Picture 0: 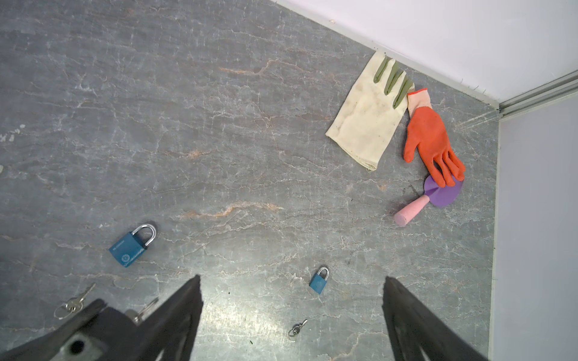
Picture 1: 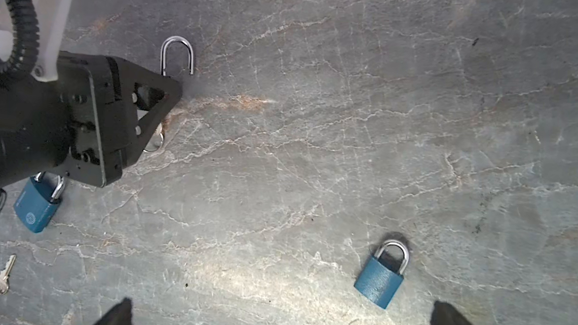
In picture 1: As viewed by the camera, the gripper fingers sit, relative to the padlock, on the left.
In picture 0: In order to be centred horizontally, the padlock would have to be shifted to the right.
